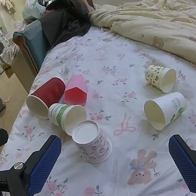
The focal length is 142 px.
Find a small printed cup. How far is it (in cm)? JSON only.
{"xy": [160, 78], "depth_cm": 34.8}
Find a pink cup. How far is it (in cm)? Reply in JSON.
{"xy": [76, 94], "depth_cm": 36.3}
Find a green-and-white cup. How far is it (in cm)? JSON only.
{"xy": [65, 114], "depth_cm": 28.4}
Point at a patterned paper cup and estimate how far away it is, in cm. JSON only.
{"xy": [92, 142], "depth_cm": 22.9}
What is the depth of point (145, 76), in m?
0.397
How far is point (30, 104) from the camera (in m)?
0.352
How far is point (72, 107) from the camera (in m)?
0.296
